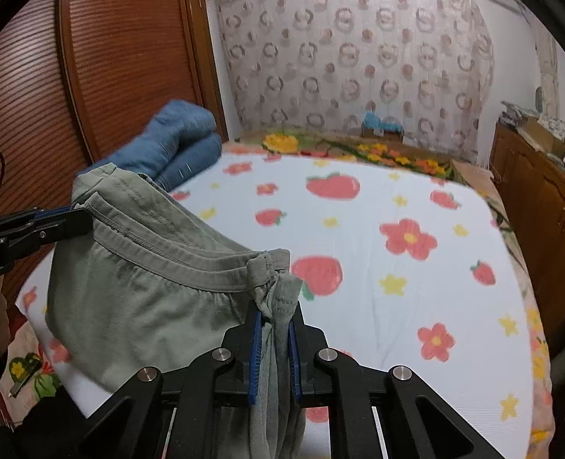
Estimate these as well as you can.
1. Could you check if the white strawberry-and-flower sheet @ (412, 293) is closer to the camera than 0.3 m? Return a boolean.
true
2. How far from the spot at pixel (223, 89) is the spot at pixel (384, 97)? (Unit: metres) Number only.
1.368
3. Give the pixel coordinates of the soft grey-green cotton pants.
(134, 293)
